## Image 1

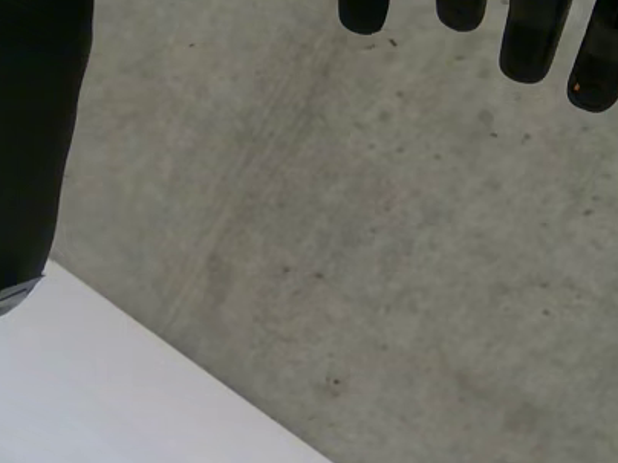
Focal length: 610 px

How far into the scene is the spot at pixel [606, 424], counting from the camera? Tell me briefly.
Around 57.2 cm.

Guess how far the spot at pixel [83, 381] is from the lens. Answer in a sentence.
The camera is 55.0 cm from the spot at pixel [83, 381].

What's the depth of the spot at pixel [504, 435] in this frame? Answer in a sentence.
That's 60.2 cm.

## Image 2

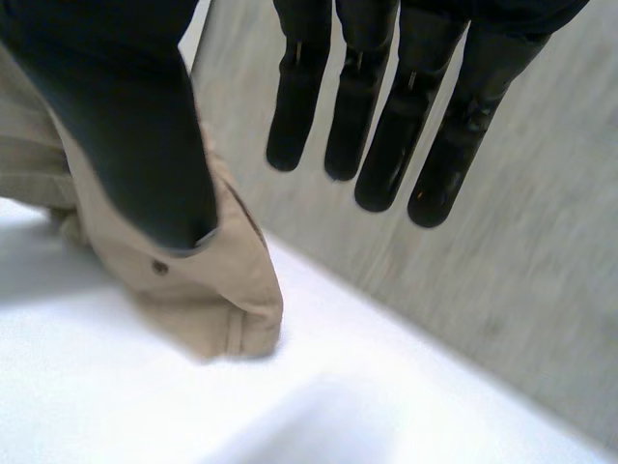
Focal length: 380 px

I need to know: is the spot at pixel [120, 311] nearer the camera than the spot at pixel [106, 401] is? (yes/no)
No

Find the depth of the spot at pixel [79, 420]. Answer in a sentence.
Its depth is about 27.4 cm.

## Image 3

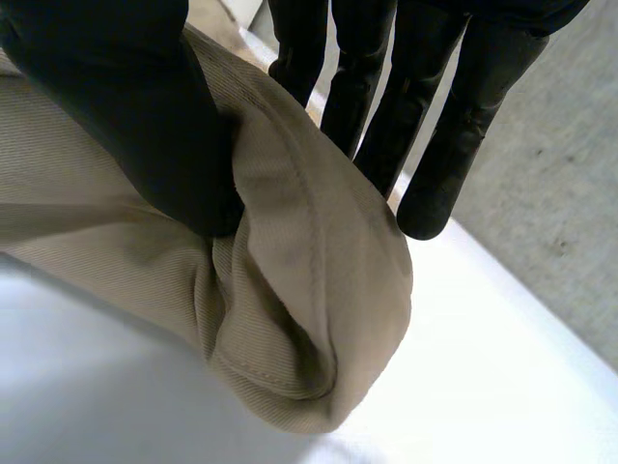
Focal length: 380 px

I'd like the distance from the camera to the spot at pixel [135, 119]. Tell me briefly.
Depth: 6.5 cm.

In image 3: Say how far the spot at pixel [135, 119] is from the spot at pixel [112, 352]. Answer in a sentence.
My estimate is 8.3 cm.

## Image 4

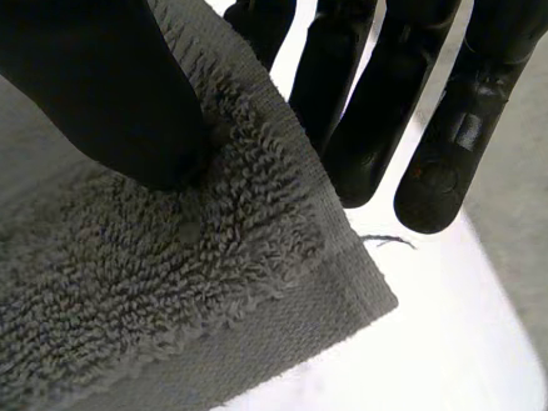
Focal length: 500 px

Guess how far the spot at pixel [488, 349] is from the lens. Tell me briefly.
Depth: 53.7 cm.

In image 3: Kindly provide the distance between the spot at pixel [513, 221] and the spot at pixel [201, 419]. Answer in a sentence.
They're about 56.4 cm apart.

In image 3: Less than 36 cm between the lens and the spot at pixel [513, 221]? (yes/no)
No

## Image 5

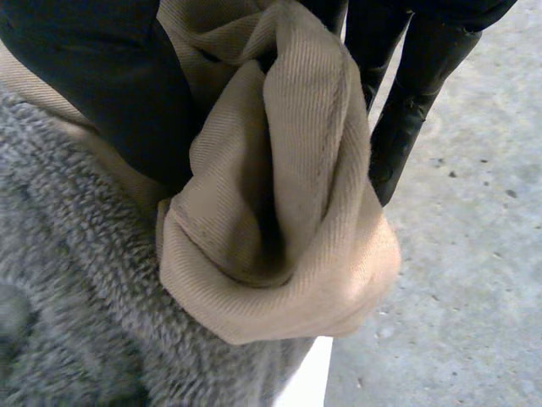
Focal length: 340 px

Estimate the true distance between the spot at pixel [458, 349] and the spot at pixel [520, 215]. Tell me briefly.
Around 19.9 cm, point to point.

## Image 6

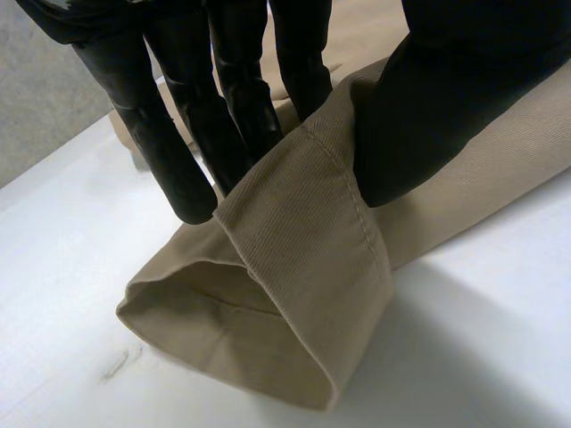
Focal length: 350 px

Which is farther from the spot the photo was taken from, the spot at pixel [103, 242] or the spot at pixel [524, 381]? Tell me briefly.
the spot at pixel [103, 242]

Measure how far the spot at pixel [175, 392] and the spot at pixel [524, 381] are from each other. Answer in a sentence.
I'd say 13.1 cm.

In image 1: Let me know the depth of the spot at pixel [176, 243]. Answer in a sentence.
It's about 72.1 cm away.

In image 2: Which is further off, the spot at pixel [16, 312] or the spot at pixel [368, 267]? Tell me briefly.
The spot at pixel [368, 267].

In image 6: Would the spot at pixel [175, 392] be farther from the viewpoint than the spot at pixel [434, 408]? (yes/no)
Yes

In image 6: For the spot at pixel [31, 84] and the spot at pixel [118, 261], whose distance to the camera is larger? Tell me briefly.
The spot at pixel [31, 84], by depth.

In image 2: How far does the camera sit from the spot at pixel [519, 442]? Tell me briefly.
Around 45.5 cm.

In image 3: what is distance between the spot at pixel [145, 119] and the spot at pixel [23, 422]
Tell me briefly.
Just about 8.2 cm.

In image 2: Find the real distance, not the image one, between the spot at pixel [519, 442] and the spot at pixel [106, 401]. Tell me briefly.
approx 46.2 cm

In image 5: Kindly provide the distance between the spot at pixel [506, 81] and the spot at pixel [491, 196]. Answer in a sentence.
I get 14.4 cm.

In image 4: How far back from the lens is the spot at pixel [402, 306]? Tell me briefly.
45.1 cm or so.

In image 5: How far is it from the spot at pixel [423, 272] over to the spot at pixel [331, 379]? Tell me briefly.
Roughly 21.6 cm.

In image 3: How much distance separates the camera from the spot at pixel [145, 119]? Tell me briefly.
About 6.6 cm.

